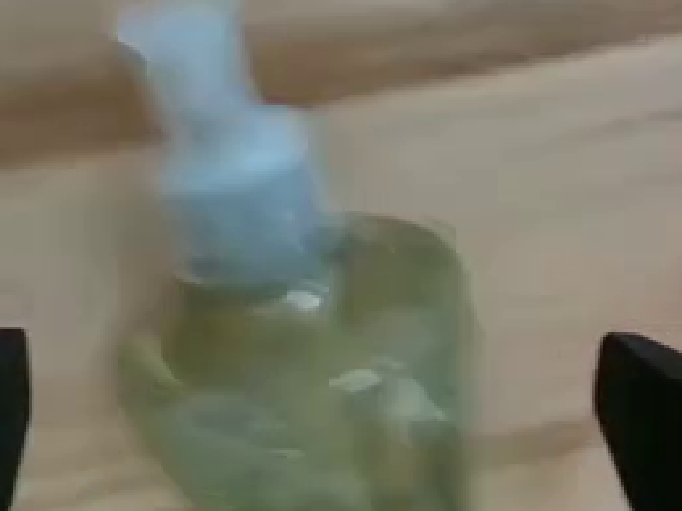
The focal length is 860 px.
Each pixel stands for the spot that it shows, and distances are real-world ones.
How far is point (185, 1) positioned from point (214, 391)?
71 mm

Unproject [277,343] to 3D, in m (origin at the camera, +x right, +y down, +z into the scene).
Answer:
(-0.010, 0.014, 0.133)

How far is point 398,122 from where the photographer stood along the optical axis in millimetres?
174

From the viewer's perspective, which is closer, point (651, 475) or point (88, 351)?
point (651, 475)

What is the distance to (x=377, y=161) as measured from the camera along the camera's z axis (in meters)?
0.176

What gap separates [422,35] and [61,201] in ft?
0.254

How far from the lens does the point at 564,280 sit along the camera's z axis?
0.201 metres

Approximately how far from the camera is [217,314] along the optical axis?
133mm

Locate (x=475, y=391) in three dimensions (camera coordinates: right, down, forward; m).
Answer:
(0.031, 0.032, 0.206)

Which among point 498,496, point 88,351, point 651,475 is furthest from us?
point 498,496

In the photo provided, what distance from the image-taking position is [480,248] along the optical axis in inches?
7.51

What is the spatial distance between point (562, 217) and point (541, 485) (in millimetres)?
73

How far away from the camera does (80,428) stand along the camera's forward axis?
0.182m

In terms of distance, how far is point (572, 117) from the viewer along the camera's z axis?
0.603ft

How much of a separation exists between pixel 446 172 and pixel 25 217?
3.39 inches

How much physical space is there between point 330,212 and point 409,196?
0.017 m

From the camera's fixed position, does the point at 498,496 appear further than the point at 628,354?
Yes

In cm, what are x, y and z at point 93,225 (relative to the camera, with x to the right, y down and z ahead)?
(-4.9, -0.6, 16.5)

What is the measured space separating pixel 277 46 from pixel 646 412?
95 mm

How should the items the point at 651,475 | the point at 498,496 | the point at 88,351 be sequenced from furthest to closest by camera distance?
the point at 498,496
the point at 88,351
the point at 651,475

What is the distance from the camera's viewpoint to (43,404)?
0.581 ft

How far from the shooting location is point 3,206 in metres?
0.158

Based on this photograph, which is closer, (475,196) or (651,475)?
(651,475)
